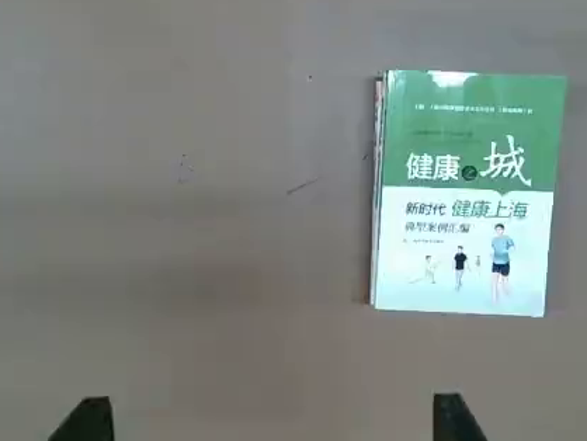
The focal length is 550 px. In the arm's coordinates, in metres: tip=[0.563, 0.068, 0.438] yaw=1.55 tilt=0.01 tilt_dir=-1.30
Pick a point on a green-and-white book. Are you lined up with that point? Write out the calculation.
Green-and-white book: at (464, 193)
Spot straight below the gripper: (303, 211)
Gap right in the image ≈ 0.160 m
Gap up in the image ≈ 0.022 m
Image right, in the arm's axes = (cos(yaw), sin(yaw)) = (cos(1.55), sin(1.55)) = (0.021, 1.000)
Image up, in the arm's axes = (-sin(yaw), cos(yaw)) = (-1.000, 0.021)
Move = gap right · image right + gap up · image up = 0.160 · (0.021, 1.000) + 0.022 · (-1.000, 0.021) = (-0.019, 0.160) m
Target = tip + move = (0.563, 0.068) + (-0.019, 0.160) = (0.544, 0.228) m
Distance to move = √((-0.019)² + 0.160²) = 0.161 m
Lined up (within 0.02 m)? 0.161 ≥ 0.02, so no
